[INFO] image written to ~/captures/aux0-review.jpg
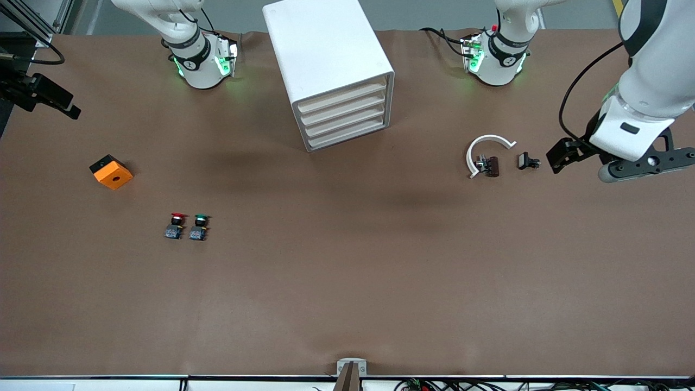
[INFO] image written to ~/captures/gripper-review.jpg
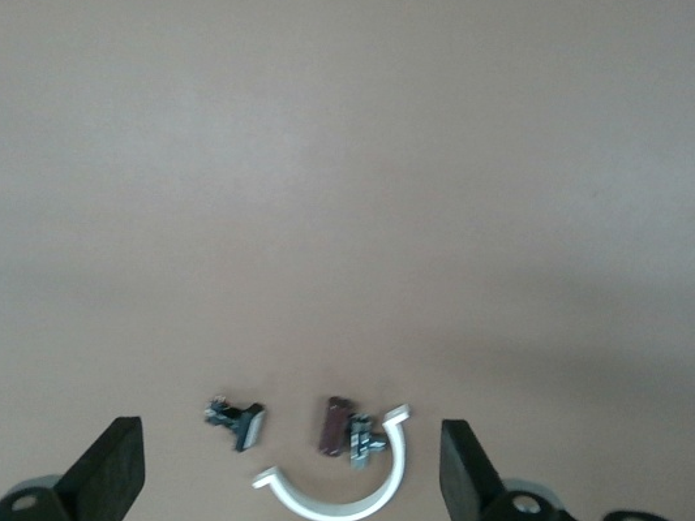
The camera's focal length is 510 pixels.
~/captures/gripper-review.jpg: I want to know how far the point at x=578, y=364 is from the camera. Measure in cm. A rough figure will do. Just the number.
56
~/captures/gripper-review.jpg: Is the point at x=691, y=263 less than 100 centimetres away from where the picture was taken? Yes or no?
Yes.
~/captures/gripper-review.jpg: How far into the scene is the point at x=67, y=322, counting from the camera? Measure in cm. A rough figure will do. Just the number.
60
